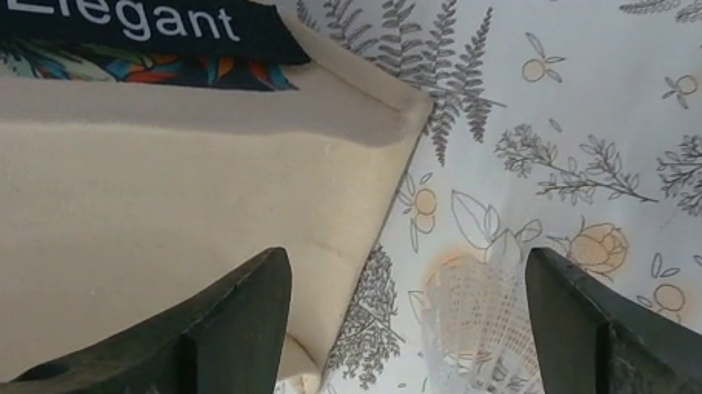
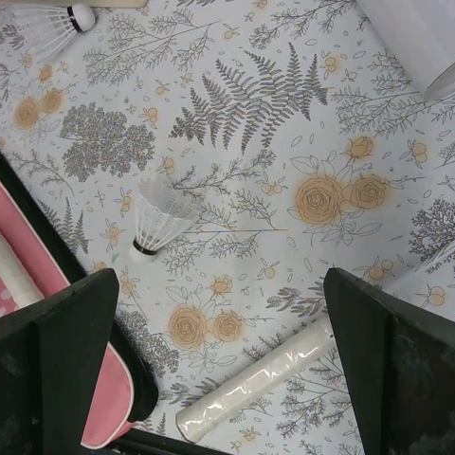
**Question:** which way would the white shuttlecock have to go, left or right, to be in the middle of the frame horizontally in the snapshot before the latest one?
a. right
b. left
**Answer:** b

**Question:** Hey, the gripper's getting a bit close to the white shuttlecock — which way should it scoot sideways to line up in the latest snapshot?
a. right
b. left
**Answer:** b

